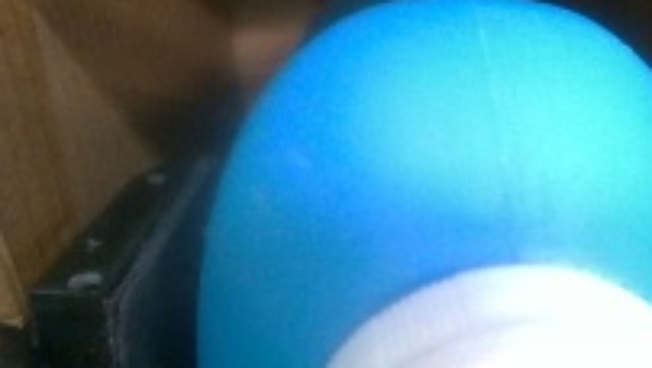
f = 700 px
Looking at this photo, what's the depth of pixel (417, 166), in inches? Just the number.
2.6
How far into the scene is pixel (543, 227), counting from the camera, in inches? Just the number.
2.6
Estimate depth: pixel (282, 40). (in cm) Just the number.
22.9
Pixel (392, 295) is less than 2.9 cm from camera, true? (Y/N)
N
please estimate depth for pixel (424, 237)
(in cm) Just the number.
6.5
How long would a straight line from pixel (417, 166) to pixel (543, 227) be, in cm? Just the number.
1.3
